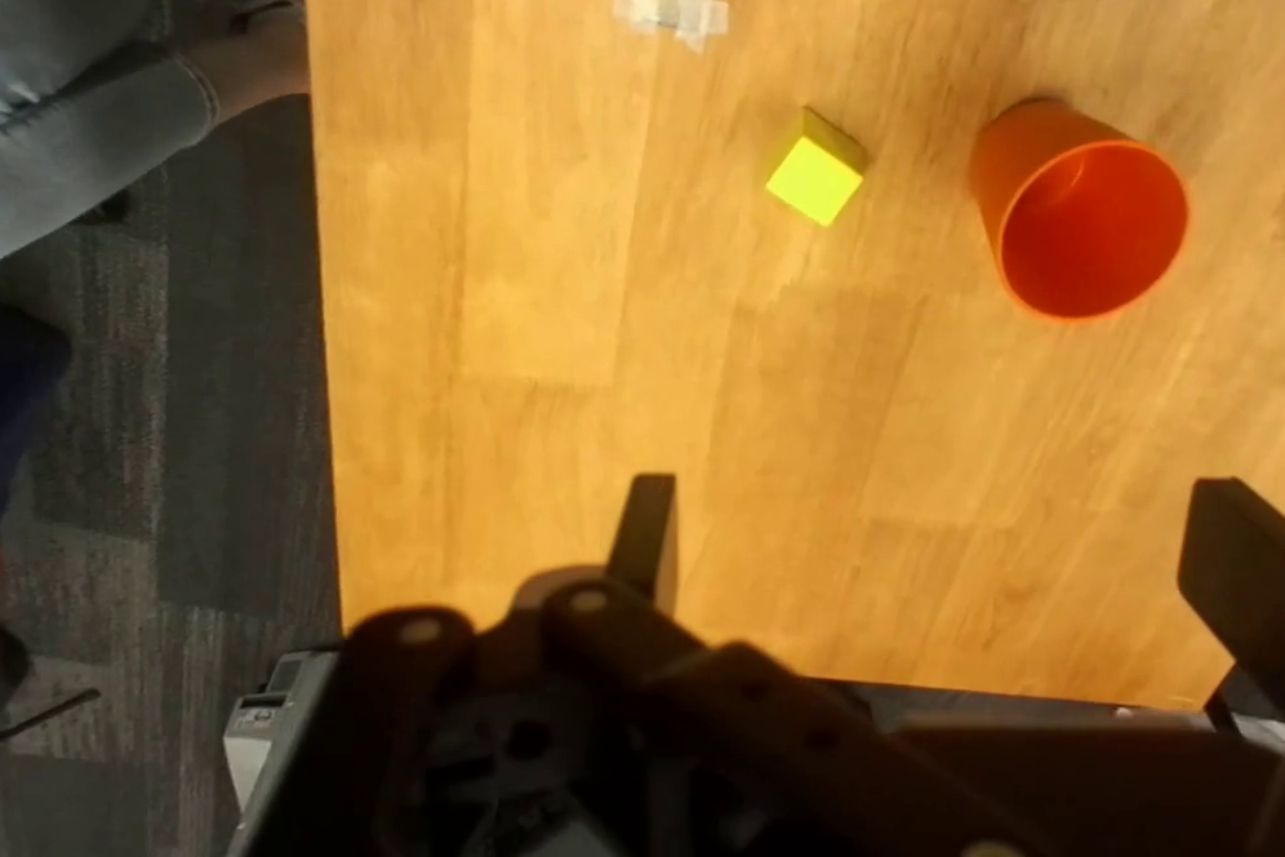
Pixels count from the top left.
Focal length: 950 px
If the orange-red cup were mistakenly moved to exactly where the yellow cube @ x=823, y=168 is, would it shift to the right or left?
left
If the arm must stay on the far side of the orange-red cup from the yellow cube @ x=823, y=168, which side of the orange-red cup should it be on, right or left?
right
